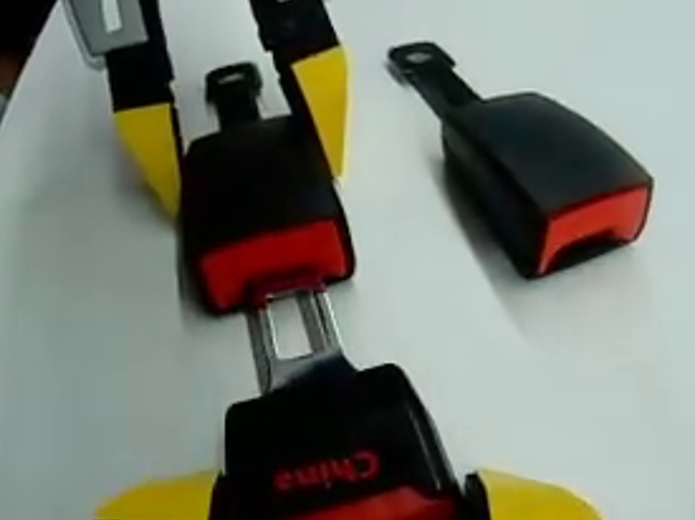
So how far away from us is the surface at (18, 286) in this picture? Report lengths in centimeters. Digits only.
18.6
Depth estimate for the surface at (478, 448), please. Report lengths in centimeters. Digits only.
13.7
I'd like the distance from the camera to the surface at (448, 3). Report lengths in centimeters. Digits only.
32.0
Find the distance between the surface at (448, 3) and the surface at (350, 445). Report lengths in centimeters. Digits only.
30.1
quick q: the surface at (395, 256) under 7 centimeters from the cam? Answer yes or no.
No
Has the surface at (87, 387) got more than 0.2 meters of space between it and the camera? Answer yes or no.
No
